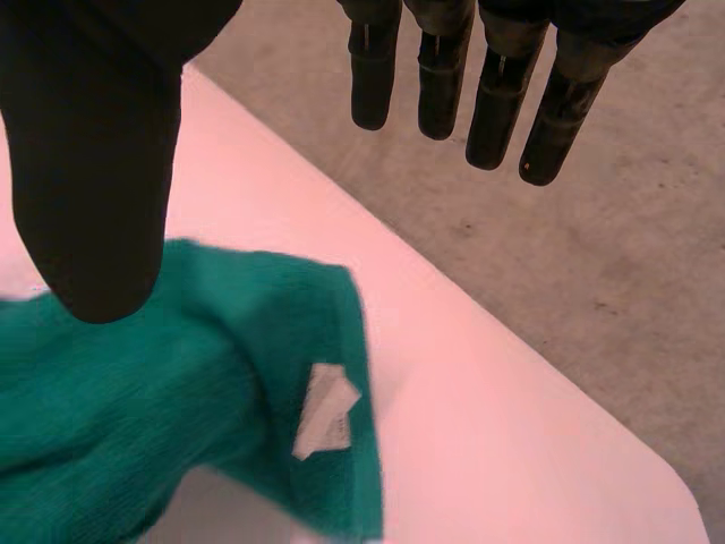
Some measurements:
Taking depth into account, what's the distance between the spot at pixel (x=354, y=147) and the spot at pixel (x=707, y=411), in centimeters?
About 58.8cm.

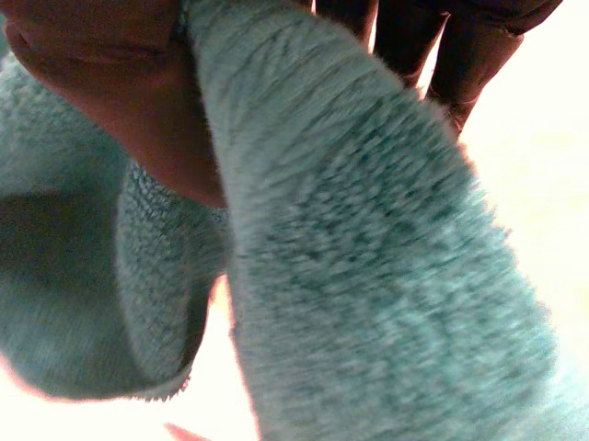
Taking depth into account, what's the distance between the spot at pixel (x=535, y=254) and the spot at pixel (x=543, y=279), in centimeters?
About 3.7cm.

